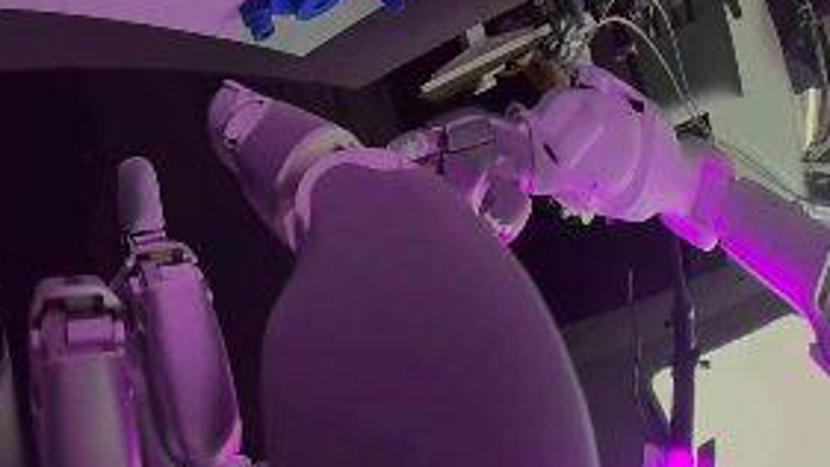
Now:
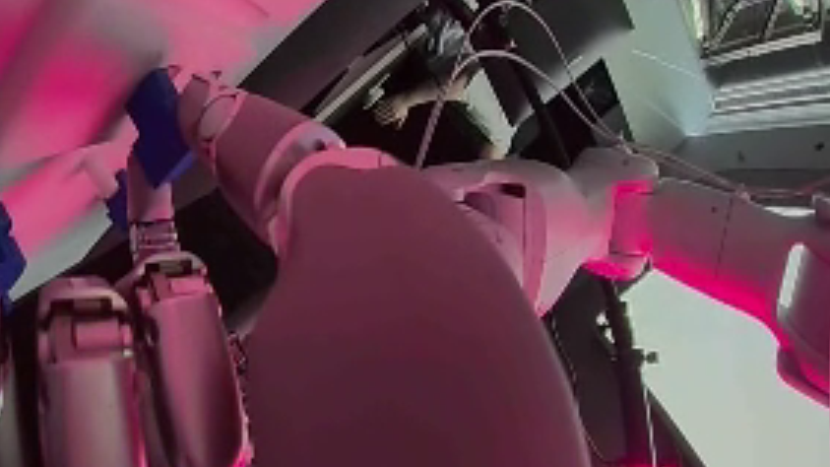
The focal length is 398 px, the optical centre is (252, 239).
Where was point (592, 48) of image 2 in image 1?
[701, 99]
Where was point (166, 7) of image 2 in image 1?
out of view
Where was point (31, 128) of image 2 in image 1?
out of view
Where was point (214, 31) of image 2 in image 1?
out of view
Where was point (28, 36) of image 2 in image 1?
out of view
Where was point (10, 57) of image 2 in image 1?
out of view
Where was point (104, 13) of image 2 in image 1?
out of view
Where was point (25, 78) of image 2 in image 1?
out of view
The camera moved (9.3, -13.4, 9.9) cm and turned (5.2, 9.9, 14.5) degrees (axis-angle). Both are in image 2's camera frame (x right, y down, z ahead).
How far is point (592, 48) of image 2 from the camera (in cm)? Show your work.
In image 1: (701, 99)
Lens distortion: too large to triangulate
Depth ≈ 93.7 cm
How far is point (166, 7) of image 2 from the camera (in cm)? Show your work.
In image 1: out of view, so can't triangulate
Depth ≈ 10.1 cm
